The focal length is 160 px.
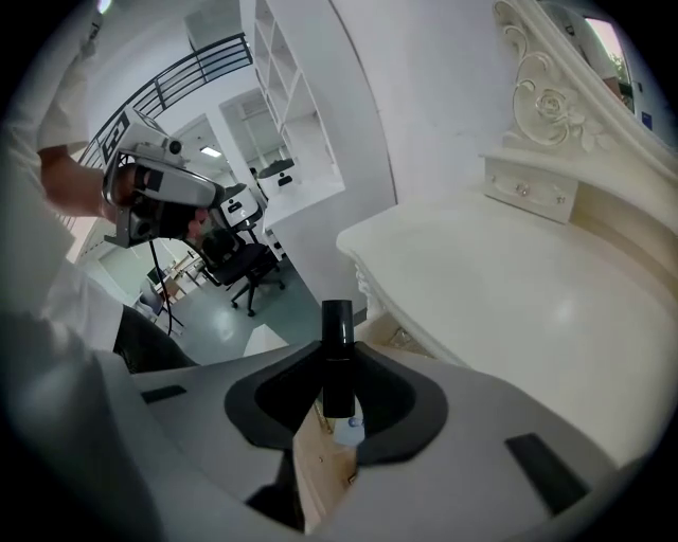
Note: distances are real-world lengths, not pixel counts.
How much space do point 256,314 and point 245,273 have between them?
40.7 centimetres

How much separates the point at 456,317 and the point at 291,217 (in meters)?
0.617

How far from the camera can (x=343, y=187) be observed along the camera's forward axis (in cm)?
63.0

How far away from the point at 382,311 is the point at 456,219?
0.620ft

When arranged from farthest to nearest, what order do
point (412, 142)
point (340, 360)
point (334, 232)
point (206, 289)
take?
point (206, 289) > point (334, 232) > point (412, 142) > point (340, 360)

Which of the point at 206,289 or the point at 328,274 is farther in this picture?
the point at 206,289

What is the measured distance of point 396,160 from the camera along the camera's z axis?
1.891 feet

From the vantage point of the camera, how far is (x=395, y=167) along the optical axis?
0.608 meters

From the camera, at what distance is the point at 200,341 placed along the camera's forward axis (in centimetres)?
131.6

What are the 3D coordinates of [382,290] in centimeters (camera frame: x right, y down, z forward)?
(4.8, 2.5, 17.2)

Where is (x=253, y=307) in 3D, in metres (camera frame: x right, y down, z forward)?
(-0.827, 0.382, 1.425)

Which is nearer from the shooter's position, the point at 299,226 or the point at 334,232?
the point at 299,226

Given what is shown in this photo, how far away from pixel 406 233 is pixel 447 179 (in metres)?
0.387

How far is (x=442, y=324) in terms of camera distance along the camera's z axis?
121 millimetres

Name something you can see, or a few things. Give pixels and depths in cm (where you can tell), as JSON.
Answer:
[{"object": "small bottle", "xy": [346, 430]}, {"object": "office chair", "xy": [237, 258], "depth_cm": 134.7}, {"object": "slim black makeup tube", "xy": [337, 365], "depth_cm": 9.8}]

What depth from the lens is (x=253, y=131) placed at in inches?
134.72

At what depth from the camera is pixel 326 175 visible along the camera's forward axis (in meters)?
1.180

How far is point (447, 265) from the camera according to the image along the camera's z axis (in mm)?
165
